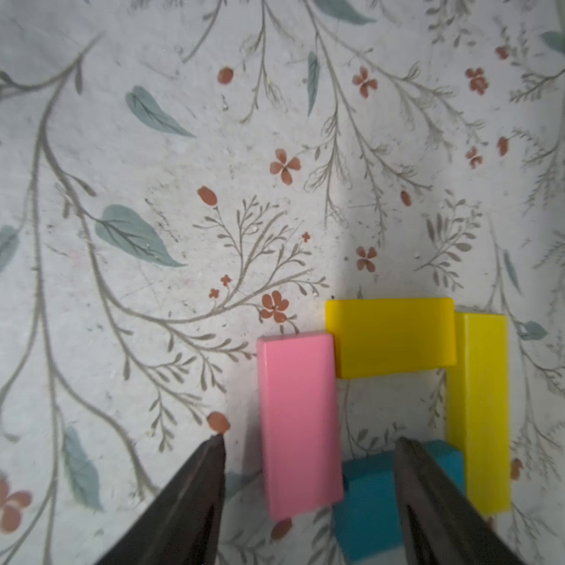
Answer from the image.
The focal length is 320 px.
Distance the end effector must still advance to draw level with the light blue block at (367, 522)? about 10 millimeters
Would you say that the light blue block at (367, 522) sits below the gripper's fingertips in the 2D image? yes
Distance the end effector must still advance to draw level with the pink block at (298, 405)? about 24 millimeters
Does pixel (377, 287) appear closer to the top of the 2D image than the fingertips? yes
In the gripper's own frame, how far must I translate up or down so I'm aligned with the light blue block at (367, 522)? 52 millimeters down
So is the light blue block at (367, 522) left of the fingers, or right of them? right
